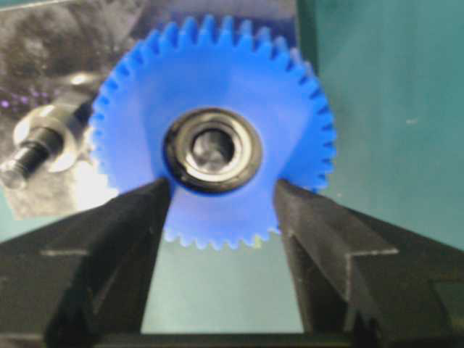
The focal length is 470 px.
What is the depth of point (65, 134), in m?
0.188
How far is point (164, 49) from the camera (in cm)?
14.5
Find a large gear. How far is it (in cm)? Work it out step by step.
Location: (218, 123)
Endpoints: (138, 44), (272, 193)
Apparent size = sqrt((272 - 138)^2 + (193 - 44)^2) = 200 px
Physical size: about 6.8 cm
Depth = focal length * physical size / apparent size = 470 * 6.8 / 200 = 16.0 cm
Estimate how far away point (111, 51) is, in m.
0.197
